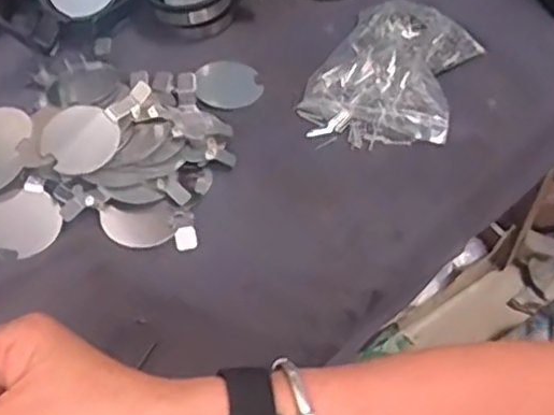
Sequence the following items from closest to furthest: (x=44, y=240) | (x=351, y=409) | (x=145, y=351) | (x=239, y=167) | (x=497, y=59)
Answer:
(x=351, y=409)
(x=145, y=351)
(x=44, y=240)
(x=239, y=167)
(x=497, y=59)

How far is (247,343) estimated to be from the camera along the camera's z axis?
42.5 centimetres

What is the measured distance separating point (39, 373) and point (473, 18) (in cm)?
47.1

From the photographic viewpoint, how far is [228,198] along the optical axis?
49.5 cm

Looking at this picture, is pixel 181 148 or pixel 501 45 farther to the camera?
pixel 501 45

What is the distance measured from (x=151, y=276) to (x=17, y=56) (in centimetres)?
24.6

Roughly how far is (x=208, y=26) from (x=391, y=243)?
0.821 feet

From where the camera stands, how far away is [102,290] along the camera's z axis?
1.464ft

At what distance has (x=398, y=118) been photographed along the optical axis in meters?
0.533

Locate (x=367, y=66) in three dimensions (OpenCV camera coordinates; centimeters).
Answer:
(6.8, -10.6, 55.8)

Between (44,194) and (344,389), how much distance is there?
262 mm

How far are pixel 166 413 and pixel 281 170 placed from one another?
0.244m

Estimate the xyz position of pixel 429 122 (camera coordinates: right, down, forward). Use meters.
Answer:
(0.109, -0.060, 0.528)

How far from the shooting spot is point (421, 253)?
484mm

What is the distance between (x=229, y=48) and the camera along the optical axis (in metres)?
0.606

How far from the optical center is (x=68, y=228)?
0.470 meters

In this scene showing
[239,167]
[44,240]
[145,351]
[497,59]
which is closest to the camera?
[145,351]

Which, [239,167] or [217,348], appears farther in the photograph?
[239,167]

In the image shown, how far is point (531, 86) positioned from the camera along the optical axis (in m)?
0.584

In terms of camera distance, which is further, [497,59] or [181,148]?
[497,59]

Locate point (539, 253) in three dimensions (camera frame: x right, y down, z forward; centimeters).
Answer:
(36.4, 6.5, 102.3)

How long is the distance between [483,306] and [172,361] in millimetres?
742

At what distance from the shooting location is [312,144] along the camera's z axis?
0.531 m
